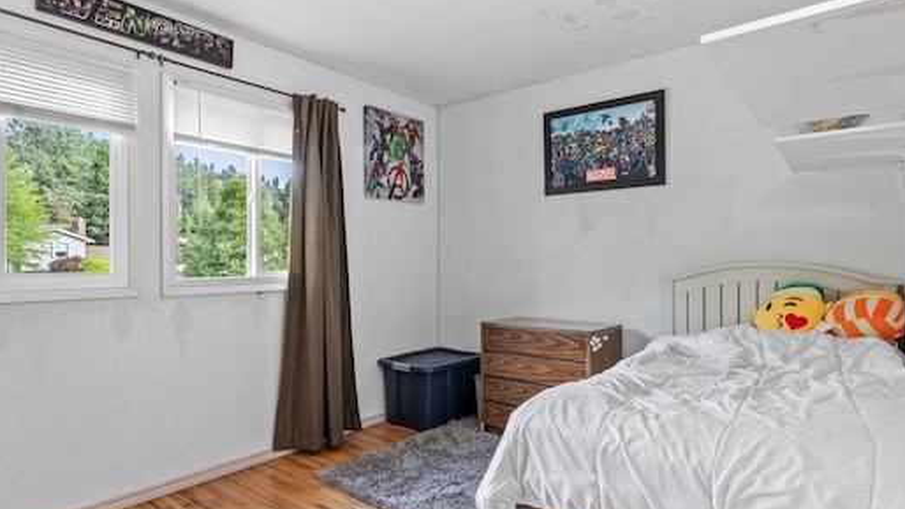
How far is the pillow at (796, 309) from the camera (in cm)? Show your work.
Edge pixels: (754, 309), (828, 308)
Actual span ≈ 36.4 cm
Apparent span = √((828 - 754)² + (309 - 308)²) = 74 px
Focal length ≈ 560 px
Distance from the camera = focal length · actual span / apparent span = 560 · 36.4 / 74 = 275.5 cm
